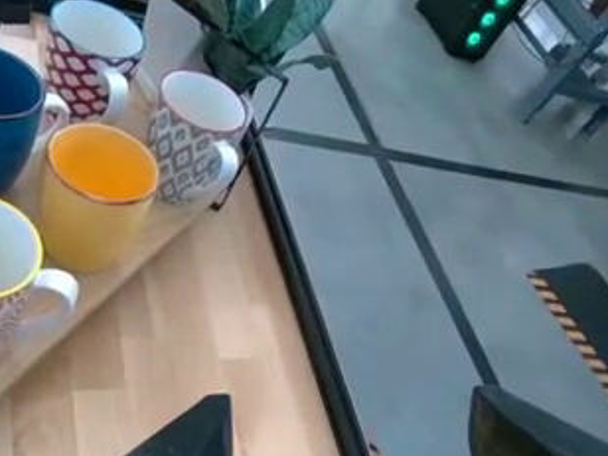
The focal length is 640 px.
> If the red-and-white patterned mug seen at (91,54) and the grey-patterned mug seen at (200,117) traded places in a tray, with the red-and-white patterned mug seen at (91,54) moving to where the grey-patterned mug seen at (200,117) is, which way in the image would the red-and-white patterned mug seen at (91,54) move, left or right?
right
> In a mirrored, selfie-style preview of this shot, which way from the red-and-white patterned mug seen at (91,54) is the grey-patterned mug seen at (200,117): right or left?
left
